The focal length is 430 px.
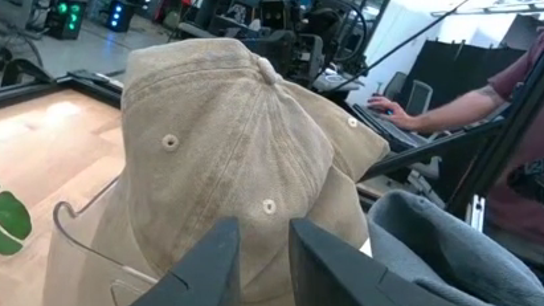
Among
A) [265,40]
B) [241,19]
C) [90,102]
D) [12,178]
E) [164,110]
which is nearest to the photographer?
[164,110]

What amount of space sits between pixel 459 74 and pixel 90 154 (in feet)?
16.872

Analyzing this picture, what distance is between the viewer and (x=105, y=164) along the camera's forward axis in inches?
20.86

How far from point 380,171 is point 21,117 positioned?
58.7 centimetres

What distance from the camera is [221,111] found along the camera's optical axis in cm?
22.5

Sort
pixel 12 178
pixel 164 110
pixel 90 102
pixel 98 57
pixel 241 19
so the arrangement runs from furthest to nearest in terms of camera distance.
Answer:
pixel 98 57 → pixel 241 19 → pixel 90 102 → pixel 12 178 → pixel 164 110

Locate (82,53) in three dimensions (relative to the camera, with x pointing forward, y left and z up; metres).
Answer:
(4.596, 2.131, 1.119)

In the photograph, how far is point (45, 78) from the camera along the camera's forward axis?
66.2 cm

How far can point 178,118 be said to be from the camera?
224mm

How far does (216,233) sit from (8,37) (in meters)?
2.872

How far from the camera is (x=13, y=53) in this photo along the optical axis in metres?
2.418

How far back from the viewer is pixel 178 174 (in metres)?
0.223

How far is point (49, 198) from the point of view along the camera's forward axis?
0.413 meters

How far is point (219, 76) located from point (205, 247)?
0.156 m

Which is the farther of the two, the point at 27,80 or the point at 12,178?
the point at 27,80

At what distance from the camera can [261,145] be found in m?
0.236

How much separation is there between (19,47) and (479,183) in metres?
2.575

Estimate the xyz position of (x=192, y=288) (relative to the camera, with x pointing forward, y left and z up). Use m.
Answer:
(0.067, 0.013, -0.022)

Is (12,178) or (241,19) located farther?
(241,19)

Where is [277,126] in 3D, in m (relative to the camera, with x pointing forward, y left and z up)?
(0.251, -0.002, 0.015)

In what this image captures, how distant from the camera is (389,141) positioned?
1.067m

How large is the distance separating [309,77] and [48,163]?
0.347 meters

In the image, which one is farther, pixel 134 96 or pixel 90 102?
pixel 90 102
